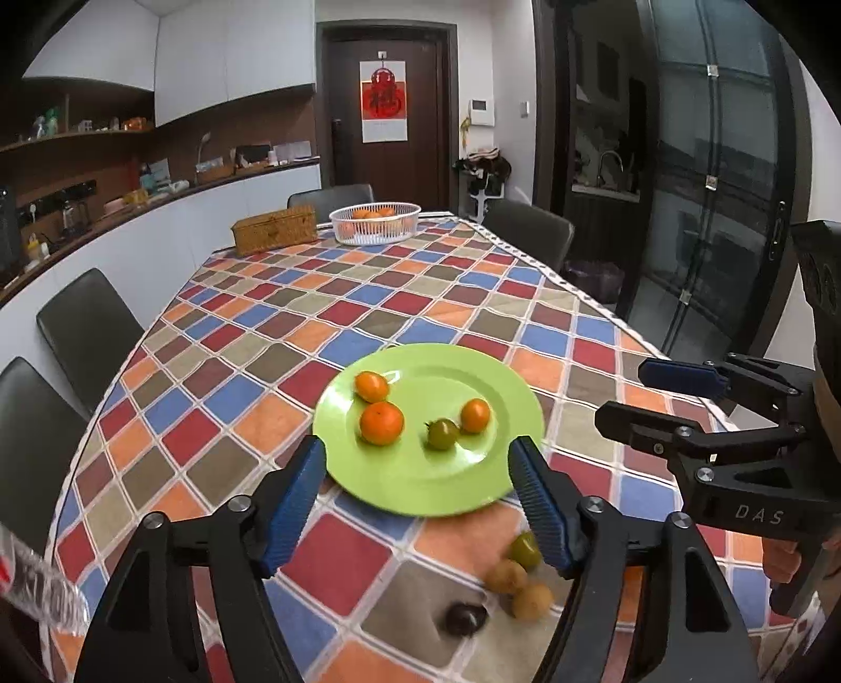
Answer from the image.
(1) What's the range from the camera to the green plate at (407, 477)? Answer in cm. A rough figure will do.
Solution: 26 centimeters
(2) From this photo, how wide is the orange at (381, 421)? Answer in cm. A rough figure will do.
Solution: 4 centimeters
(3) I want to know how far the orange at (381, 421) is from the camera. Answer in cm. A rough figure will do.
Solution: 27 centimeters
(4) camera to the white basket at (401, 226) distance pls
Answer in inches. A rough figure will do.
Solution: 32 inches
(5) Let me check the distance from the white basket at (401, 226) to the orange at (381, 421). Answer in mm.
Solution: 672 millimeters
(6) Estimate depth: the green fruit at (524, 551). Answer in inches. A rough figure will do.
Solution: 7 inches
